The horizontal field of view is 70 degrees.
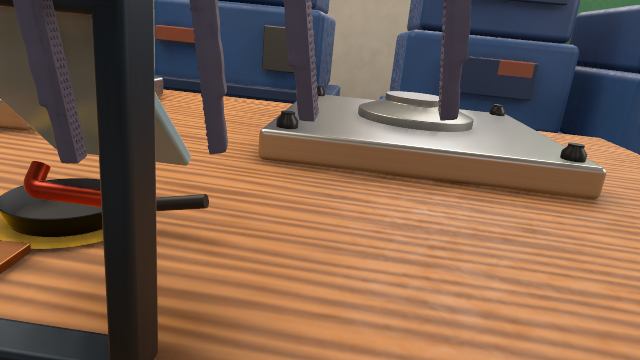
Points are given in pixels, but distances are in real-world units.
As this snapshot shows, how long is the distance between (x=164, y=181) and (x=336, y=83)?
242.25 inches

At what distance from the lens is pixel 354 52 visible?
6712mm

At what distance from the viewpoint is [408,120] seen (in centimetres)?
129.1

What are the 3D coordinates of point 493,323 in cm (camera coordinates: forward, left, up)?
(54.6, -20.7, -17.1)

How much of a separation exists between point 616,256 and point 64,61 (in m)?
0.84

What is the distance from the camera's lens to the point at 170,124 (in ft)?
1.64

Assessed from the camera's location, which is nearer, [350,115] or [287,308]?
[287,308]

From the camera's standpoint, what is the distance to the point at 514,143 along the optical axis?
123.3cm

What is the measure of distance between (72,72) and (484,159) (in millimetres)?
894

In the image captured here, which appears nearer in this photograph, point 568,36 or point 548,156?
point 548,156

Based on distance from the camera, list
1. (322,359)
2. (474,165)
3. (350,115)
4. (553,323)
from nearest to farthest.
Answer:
(322,359), (553,323), (474,165), (350,115)

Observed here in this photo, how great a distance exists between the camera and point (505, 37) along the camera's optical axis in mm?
2912

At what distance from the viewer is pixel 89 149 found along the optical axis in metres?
0.56

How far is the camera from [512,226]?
860mm

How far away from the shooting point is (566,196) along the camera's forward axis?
1083mm

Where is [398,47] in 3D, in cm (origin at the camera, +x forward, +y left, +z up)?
(371.3, -63.7, 107.5)

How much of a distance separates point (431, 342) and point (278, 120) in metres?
0.75

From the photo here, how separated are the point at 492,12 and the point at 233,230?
2.69 meters

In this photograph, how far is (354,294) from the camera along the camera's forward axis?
1.899ft

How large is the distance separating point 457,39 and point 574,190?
95.5 centimetres

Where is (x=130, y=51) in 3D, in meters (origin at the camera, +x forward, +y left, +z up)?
(0.317, 0.131, 0.089)

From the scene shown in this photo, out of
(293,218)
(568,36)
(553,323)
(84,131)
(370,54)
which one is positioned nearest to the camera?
(84,131)
